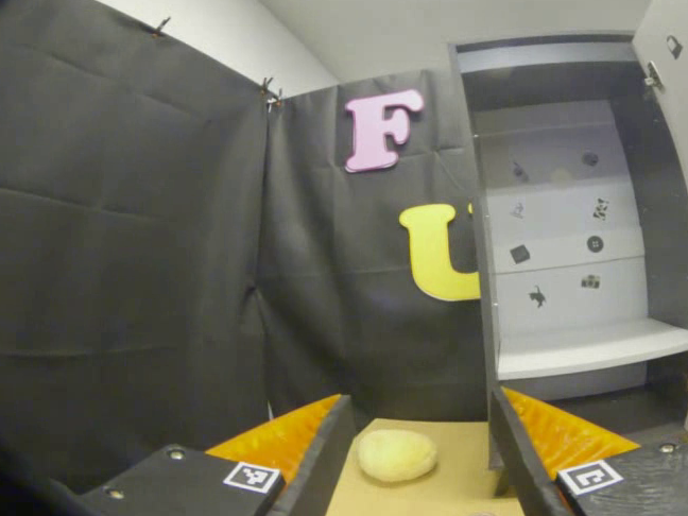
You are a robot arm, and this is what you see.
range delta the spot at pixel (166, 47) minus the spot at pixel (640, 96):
43.4 cm
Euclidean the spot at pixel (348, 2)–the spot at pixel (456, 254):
209.8 cm
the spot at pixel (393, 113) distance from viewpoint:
106.7 cm
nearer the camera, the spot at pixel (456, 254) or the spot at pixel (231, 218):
the spot at pixel (456, 254)
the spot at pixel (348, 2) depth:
168.3 cm
